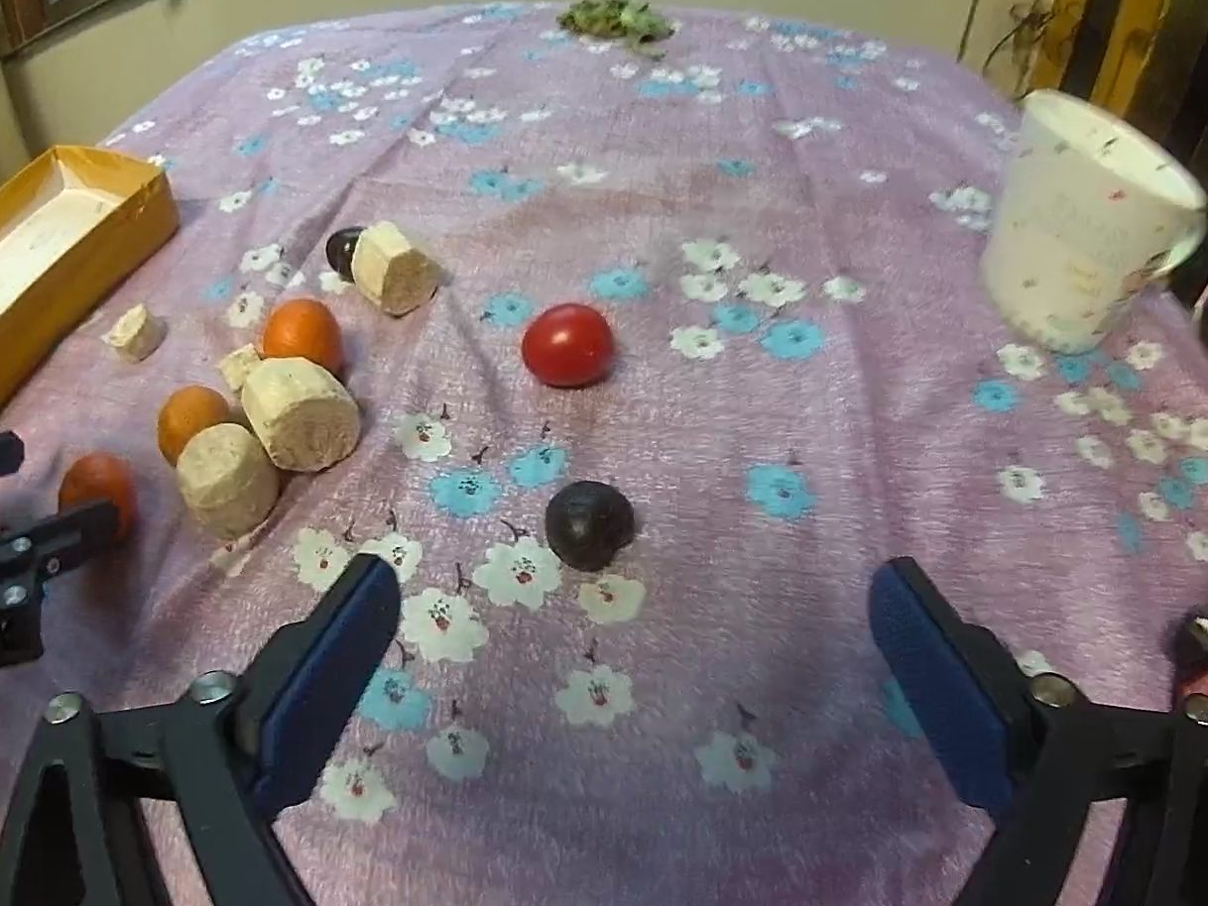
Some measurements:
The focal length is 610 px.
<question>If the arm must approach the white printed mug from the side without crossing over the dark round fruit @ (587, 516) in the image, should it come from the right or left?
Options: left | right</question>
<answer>right</answer>
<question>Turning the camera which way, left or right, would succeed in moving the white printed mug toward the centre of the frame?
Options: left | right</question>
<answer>right</answer>
